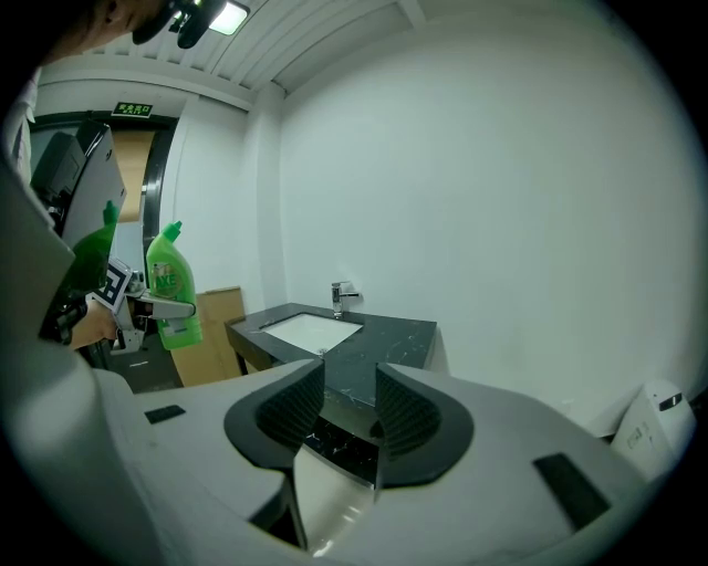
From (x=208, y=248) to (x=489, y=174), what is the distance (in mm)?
1642

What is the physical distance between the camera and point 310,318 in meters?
0.861

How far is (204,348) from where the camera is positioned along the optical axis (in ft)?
2.899

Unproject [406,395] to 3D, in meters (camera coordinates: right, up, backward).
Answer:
(0.027, -0.058, -0.072)

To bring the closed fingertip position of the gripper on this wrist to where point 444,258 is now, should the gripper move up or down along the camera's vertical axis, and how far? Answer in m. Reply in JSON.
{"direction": "up", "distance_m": 0.142}

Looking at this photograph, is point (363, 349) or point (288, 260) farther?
point (288, 260)

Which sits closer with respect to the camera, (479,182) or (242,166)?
(479,182)

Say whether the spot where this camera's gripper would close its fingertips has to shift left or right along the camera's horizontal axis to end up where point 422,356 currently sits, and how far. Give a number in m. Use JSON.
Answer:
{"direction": "right", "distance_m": 0.207}

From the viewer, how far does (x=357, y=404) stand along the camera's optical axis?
0.999 feet

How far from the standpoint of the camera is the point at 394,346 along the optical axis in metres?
0.514

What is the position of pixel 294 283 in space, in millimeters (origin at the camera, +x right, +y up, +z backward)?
(-408, -24, -1123)

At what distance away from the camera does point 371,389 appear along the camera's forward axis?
334 millimetres

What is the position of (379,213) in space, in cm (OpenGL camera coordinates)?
(12.4, 30.9, -74.1)

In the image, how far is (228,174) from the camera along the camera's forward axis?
1011mm

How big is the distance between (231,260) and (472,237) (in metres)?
1.517

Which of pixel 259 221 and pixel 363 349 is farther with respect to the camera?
pixel 259 221

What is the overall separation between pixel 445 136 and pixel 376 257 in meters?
0.625

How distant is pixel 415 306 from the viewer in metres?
0.717

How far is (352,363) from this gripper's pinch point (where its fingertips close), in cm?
38.5

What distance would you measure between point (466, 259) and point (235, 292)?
4.794ft

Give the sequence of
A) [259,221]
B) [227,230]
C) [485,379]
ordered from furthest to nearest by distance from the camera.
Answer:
[227,230] > [259,221] > [485,379]

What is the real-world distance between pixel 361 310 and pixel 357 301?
0.050 metres

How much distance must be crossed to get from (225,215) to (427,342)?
4.984 ft

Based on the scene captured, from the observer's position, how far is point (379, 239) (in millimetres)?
761

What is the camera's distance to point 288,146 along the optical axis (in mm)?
997

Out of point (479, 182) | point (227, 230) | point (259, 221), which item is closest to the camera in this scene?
point (479, 182)

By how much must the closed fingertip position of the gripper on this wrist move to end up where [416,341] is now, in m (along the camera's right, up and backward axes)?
(0.223, -0.156, -0.426)
